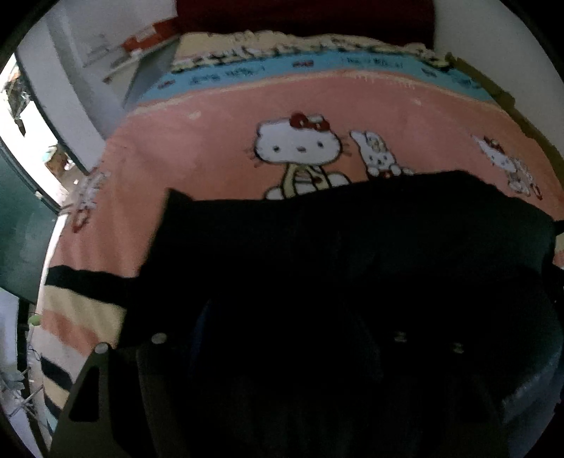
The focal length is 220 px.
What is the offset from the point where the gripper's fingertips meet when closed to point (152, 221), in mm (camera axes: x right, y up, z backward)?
(-163, 55, -114)

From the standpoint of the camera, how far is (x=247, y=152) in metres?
0.30

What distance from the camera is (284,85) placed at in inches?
17.39

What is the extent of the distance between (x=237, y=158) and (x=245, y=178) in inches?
1.86

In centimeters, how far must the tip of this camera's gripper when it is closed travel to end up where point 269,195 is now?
15.1

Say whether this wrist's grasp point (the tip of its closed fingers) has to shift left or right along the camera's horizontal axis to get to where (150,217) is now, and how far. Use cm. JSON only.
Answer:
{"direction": "left", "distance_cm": 16.9}

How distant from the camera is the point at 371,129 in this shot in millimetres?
332

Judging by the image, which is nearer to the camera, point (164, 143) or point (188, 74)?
point (164, 143)

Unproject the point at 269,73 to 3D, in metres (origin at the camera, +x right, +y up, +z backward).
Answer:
(-0.028, 0.483, -0.507)

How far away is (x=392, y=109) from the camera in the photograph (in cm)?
36.7

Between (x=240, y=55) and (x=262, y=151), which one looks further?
(x=240, y=55)

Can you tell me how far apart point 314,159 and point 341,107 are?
0.614ft

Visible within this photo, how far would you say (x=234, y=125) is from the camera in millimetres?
350

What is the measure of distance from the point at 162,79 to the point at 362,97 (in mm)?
790

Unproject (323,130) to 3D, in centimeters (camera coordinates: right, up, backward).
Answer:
(7.6, 17.9, -32.9)

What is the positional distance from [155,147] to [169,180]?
0.440 ft

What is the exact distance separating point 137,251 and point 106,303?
0.255 ft

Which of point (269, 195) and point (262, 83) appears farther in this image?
point (262, 83)

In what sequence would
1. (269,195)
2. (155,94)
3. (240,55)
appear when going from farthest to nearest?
1. (240,55)
2. (155,94)
3. (269,195)

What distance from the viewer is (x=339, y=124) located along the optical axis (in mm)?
339

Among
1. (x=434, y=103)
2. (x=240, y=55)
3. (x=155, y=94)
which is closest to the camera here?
(x=434, y=103)

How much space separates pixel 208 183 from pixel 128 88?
972 mm

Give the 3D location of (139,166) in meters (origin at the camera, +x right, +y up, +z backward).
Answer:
(-0.252, 0.127, -0.317)

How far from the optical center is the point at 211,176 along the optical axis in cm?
28.0

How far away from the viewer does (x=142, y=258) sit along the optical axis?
0.22m

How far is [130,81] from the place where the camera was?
2.072ft
